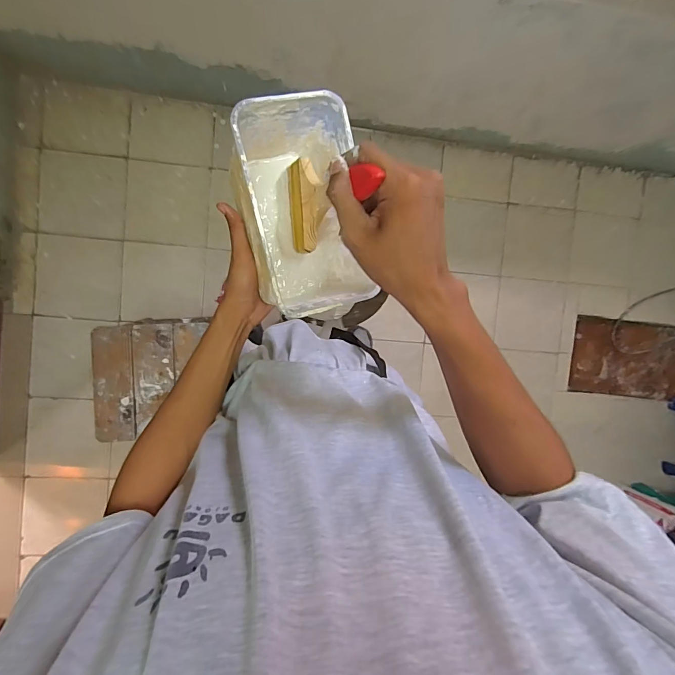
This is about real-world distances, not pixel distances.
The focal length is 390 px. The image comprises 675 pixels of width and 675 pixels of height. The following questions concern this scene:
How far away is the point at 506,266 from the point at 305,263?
1444mm

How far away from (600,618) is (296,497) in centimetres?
16.9

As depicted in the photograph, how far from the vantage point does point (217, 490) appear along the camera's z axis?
0.949 feet

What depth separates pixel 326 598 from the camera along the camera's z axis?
203 millimetres

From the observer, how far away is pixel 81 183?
1337mm

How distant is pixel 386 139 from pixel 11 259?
1.473 meters

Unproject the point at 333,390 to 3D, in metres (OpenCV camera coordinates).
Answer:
(-0.007, 0.055, 0.430)

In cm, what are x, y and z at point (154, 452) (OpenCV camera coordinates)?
(-18.8, 11.5, 38.5)

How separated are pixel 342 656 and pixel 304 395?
0.242m

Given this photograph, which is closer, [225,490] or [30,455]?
[225,490]

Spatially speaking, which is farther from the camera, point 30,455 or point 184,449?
point 30,455

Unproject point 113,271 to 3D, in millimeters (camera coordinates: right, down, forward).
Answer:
(-867, -258, 1412)

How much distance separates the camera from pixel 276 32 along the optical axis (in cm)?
104.9

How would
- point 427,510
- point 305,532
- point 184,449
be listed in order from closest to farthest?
1. point 305,532
2. point 427,510
3. point 184,449

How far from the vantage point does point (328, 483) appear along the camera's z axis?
0.948 ft

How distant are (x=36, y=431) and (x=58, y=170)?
3.268 ft

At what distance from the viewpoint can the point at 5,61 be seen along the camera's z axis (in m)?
1.181

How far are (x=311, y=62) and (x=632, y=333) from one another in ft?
5.785

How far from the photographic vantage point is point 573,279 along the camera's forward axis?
67.45 inches

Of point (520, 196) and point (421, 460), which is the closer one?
point (421, 460)

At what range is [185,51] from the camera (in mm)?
1118

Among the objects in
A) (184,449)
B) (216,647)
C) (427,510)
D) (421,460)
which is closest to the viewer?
(216,647)

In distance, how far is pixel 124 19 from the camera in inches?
39.21
